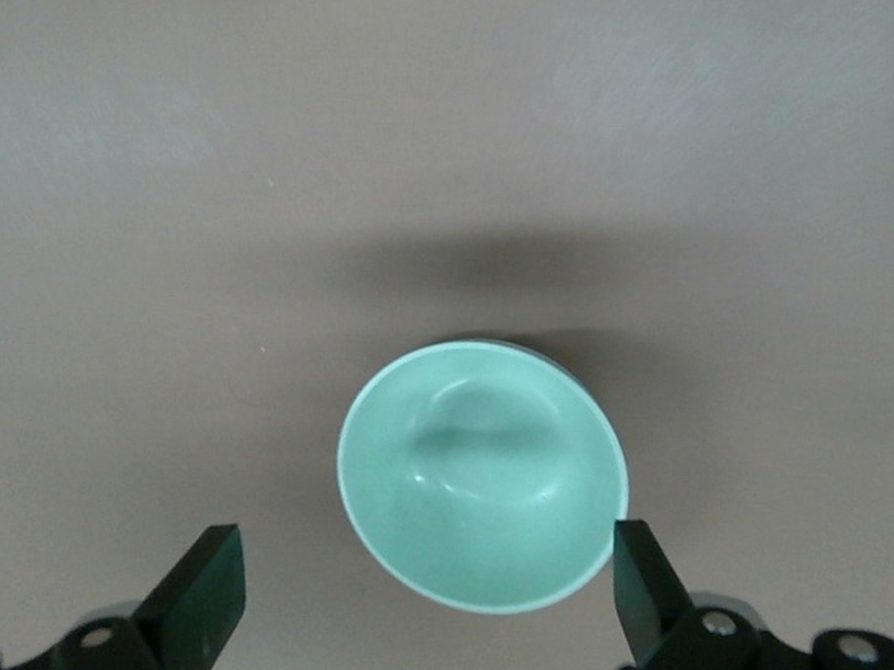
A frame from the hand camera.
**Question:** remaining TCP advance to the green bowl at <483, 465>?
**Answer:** About 17.2 cm along the axis.

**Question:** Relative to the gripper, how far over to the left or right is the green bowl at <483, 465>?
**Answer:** Looks like 1.9 cm to the right.

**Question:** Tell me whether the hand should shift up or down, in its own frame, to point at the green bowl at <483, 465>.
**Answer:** It's down.

